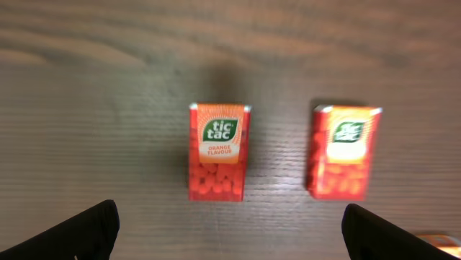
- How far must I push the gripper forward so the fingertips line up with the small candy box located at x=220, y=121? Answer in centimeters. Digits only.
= 6.2
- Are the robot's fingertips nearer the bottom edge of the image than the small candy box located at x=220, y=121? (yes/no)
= Yes
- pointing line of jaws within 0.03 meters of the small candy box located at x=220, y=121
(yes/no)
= Yes
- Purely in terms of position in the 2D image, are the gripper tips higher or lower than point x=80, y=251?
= Higher
